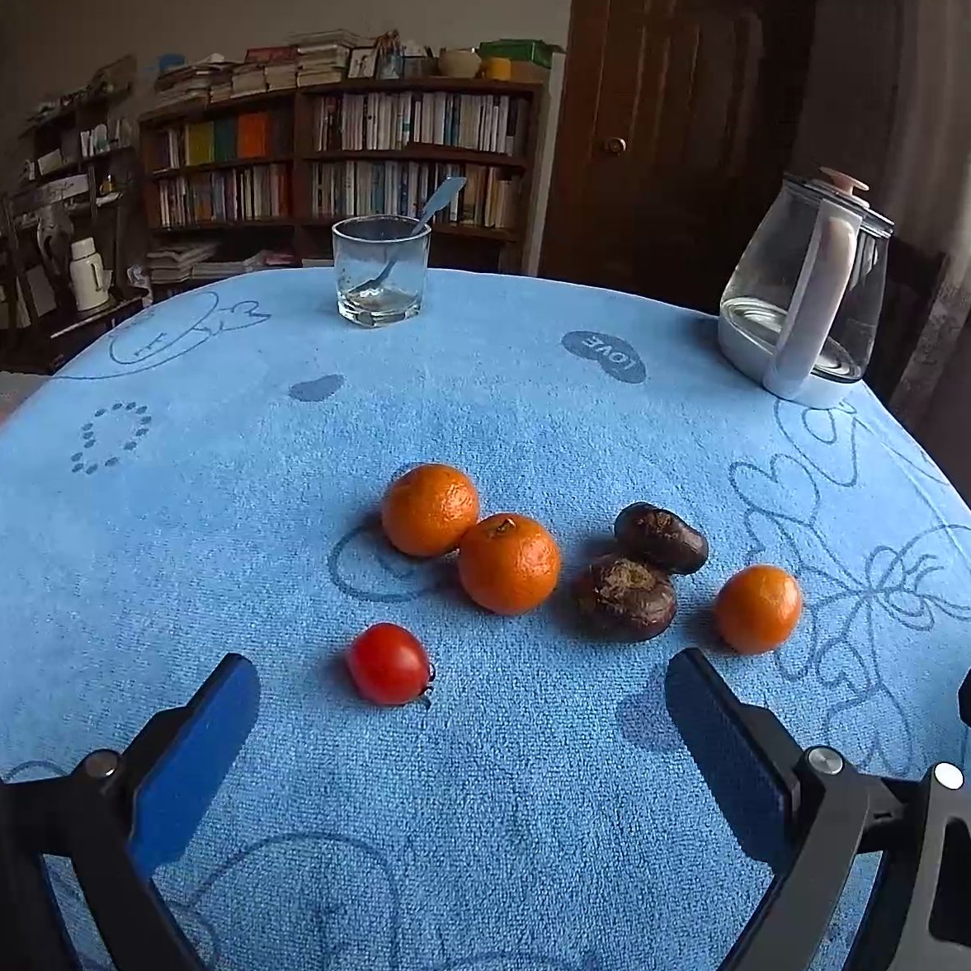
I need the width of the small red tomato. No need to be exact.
around 1 inch
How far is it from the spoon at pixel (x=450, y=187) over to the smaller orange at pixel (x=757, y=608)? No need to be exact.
around 12 inches
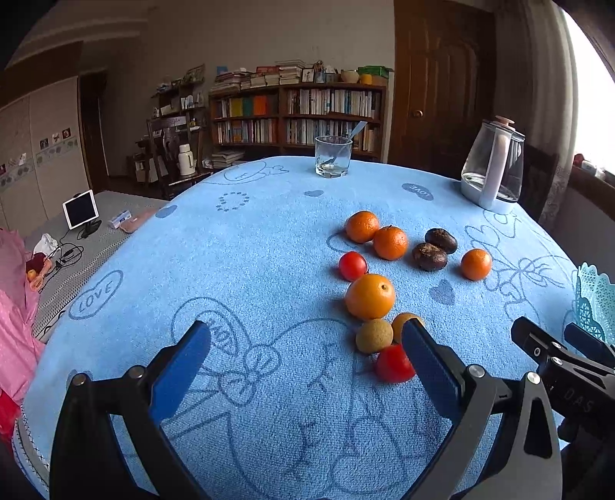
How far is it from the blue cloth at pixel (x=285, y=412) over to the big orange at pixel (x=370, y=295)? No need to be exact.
around 4 inches
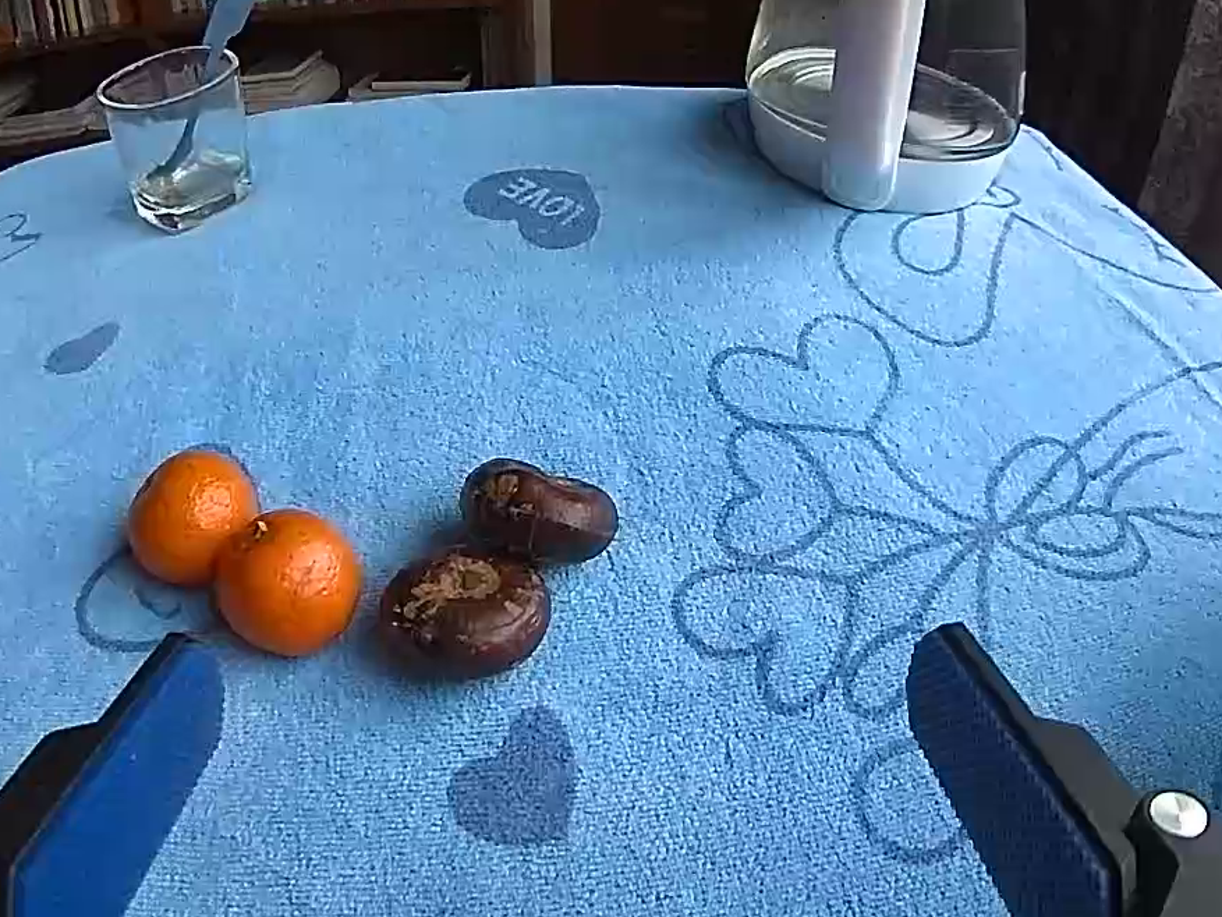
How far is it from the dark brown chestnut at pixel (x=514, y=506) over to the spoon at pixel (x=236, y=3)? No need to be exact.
around 10 inches
